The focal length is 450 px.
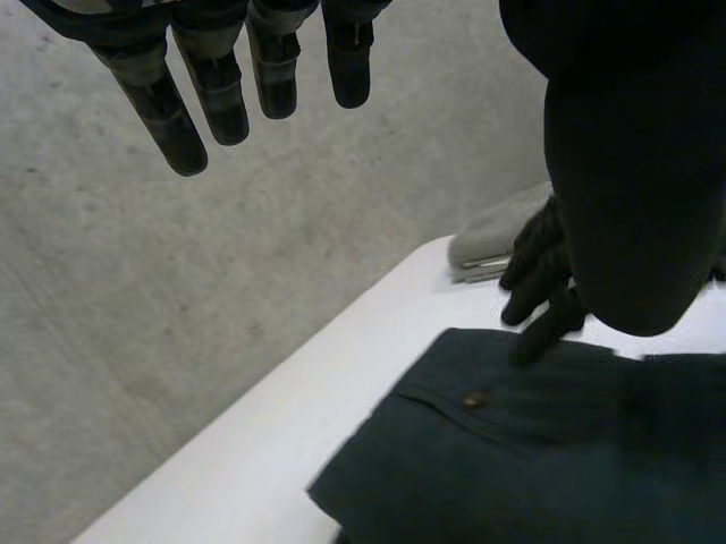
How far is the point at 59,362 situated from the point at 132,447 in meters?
0.150

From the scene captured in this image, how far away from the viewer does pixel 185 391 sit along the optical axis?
26.00 inches

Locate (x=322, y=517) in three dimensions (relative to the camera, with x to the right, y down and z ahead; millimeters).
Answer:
(-34, 199, 363)

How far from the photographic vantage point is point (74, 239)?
1.941ft

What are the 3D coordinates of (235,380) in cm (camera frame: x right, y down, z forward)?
(-20.5, 16.7, 70.8)

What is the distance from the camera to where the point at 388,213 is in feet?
3.098

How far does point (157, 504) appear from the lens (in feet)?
1.731

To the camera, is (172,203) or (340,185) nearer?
(172,203)

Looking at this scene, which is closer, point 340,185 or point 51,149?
point 51,149

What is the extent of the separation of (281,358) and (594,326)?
1.665ft

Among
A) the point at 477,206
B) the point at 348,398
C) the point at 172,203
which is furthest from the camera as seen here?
the point at 477,206

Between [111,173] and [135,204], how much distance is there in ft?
0.168

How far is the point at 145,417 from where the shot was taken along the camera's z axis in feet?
2.047

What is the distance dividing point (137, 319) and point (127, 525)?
26.1 centimetres

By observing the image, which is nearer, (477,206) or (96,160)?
(96,160)

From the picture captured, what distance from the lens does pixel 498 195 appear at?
119.6cm

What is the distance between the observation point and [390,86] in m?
0.984

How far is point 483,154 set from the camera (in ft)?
3.845

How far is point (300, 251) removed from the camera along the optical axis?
0.804m

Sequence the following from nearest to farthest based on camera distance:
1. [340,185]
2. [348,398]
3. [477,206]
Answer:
[348,398]
[340,185]
[477,206]

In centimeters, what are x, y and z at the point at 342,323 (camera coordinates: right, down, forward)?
(-3.9, 8.4, 78.1)

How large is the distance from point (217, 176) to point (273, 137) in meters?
0.136

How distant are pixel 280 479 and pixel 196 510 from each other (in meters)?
0.108
